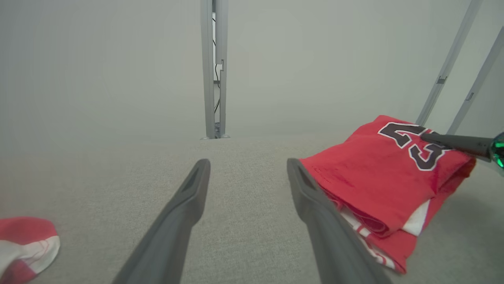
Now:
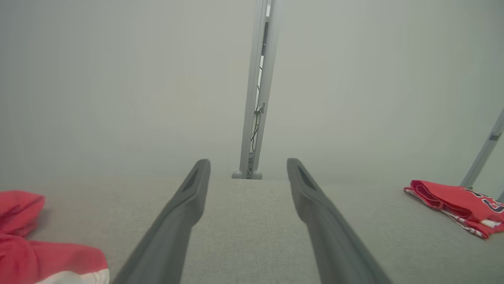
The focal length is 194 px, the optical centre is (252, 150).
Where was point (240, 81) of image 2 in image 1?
[193, 38]
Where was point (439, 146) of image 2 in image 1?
[393, 95]
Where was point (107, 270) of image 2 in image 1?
[56, 237]
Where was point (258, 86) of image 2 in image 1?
[214, 41]
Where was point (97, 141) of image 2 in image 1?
[37, 122]
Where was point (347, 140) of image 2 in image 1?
[310, 95]
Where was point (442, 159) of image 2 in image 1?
[396, 107]
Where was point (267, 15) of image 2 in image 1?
out of view
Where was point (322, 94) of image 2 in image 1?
[282, 48]
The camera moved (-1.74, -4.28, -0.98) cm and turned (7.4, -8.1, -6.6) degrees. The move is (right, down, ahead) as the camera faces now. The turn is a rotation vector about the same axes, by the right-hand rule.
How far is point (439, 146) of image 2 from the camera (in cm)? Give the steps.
In image 1: (393, 95)
Lens distortion: too large to triangulate
Depth ≈ 75.9 cm
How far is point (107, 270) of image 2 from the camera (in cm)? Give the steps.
In image 1: (56, 237)
Lens distortion: too large to triangulate
Depth ≈ 20.5 cm
